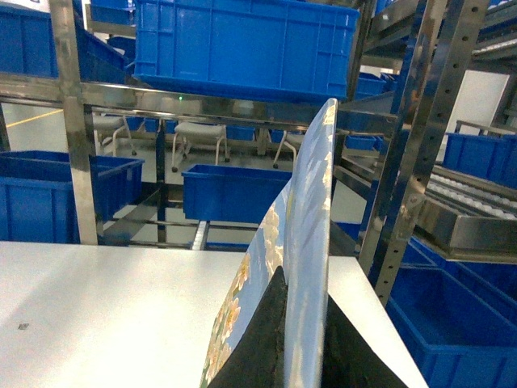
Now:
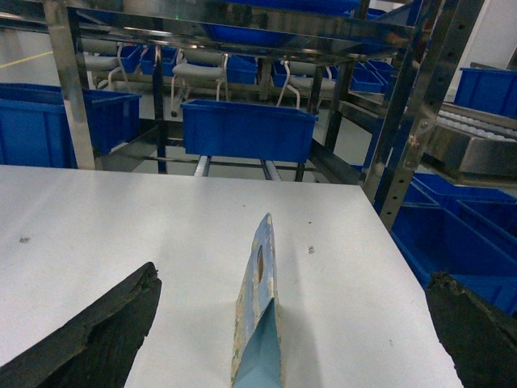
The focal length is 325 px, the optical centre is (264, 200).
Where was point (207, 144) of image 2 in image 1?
[206, 209]
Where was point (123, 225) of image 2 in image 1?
[121, 307]
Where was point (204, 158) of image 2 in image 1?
[203, 223]
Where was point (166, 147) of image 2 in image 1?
[167, 209]
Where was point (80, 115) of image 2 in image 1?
[86, 193]
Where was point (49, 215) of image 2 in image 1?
[49, 297]
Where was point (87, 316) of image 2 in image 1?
on the gripper
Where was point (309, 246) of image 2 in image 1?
hidden
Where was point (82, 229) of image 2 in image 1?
[81, 312]
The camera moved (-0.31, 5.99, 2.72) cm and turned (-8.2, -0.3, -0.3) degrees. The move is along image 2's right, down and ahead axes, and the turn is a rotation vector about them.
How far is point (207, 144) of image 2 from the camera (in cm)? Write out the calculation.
Same point in image 1: (206, 209)
Lens distortion: small
With the camera's turn undone = (206, 209) rotated by (8.2, 0.3, 0.3) degrees = (207, 162)
Parallax in y = 162 - 144 = 18 px
Pixels from centre = 162 - 200 = -38 px
Depth = (focal length · move down - pixels from centre · move ahead) / parallax = (325 · 5.99 - (-38) · 2.72) / 18 = (1946.75 - (-103.36)) / 18 = 2050.11 / 18 = 113.9 cm
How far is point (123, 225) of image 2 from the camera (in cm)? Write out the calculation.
Same point in image 1: (121, 307)
Lens distortion: small
With the camera's turn undone = (121, 307) rotated by (8.2, 0.3, 0.3) degrees = (128, 257)
Parallax in y = 257 - 225 = 32 px
Pixels from centre = 257 - 200 = 57 px
Depth = (focal length · move down - pixels from centre · move ahead) / parallax = (325 · 5.99 - 57 · 2.72) / 32 = (1946.75 - 155.04) / 32 = 1791.71 / 32 = 56.0 cm
